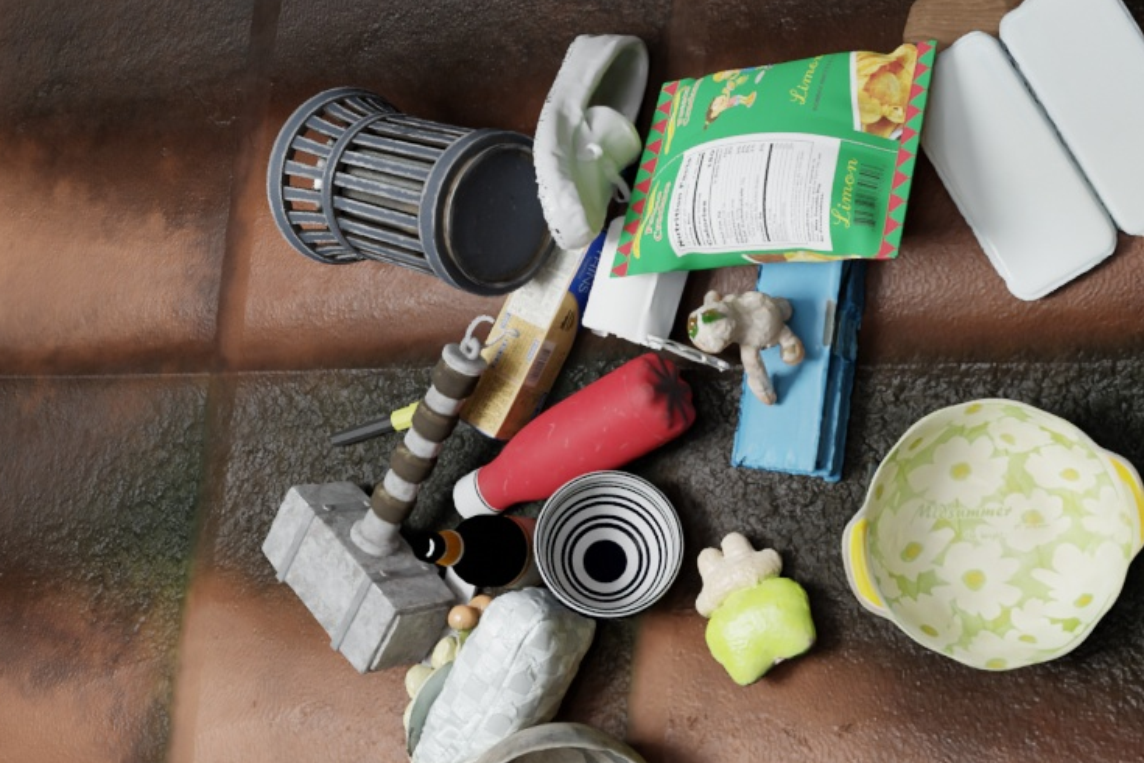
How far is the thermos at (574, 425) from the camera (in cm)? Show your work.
Edges: (454, 504), (689, 383)
Actual span across the view ≈ 22.5 cm
Span in the image = √((689 − 454)² + (504 − 383)²) = 264 px
Focal length ≈ 1430 px
Distance from the camera = focal length × actual span ÷ span in the image = 1430 × 22.5 ÷ 264 = 121.9 cm
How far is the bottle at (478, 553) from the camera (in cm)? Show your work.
Edges: (406, 537), (534, 523)
Actual span across the view ≈ 10.5 cm
Span in the image = √((534 − 406)² + (537 − 523)²) = 129 px
Distance from the camera = focal length × actual span ÷ span in the image = 1430 × 10.5 ÷ 129 = 116.4 cm
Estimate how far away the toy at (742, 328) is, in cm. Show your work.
Edges: (708, 291), (797, 364)
Actual span across the view ≈ 8.9 cm
Span in the image = √((797 − 708)² + (364 − 291)²) = 115 px
Distance from the camera = focal length × actual span ÷ span in the image = 1430 × 8.9 ÷ 115 = 110.7 cm
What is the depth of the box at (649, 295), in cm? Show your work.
Edges: (581, 322), (734, 367)
Actual span across the view ≈ 13.2 cm
Span in the image = √((734 − 581)² + (367 − 322)²) = 159 px
Distance from the camera = focal length × actual span ÷ span in the image = 1430 × 13.2 ÷ 159 = 118.7 cm
